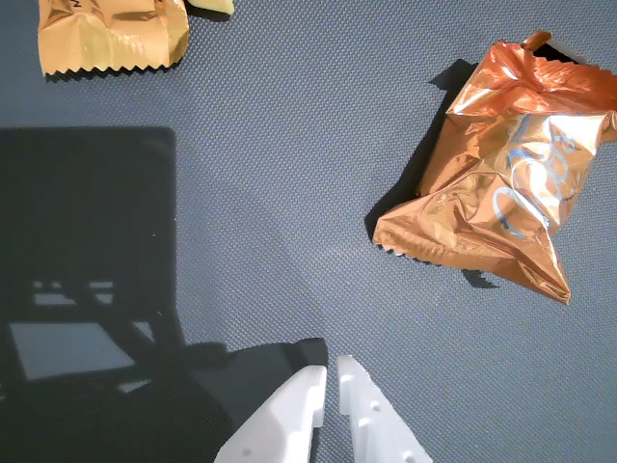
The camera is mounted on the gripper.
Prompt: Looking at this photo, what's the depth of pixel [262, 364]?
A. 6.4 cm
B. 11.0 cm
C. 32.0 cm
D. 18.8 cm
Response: B

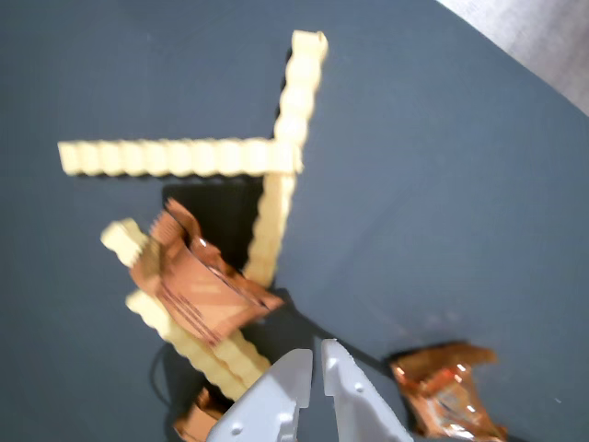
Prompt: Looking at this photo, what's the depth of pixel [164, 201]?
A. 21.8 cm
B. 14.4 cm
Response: B

